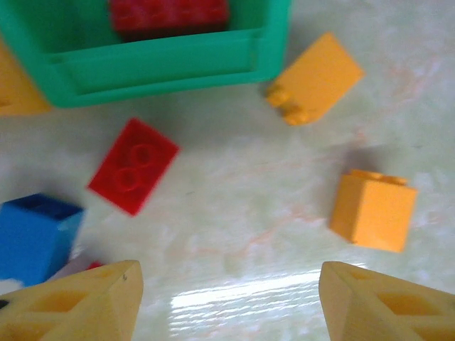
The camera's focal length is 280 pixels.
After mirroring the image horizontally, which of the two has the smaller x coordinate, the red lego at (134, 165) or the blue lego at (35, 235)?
The red lego.
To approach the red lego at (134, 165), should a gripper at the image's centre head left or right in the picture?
Left.
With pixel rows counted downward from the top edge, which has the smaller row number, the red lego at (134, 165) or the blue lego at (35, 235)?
The red lego.
